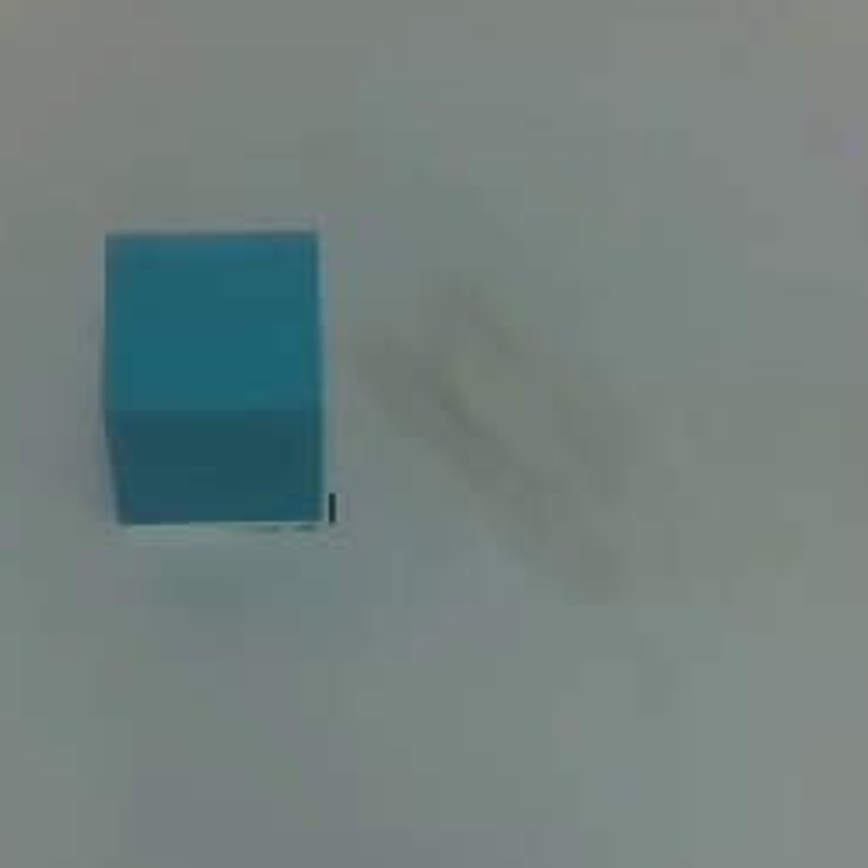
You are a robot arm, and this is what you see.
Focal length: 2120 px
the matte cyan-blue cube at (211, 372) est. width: 3.9 cm.
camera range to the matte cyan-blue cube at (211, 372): 37.3 cm.
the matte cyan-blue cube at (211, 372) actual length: 5.6 cm.
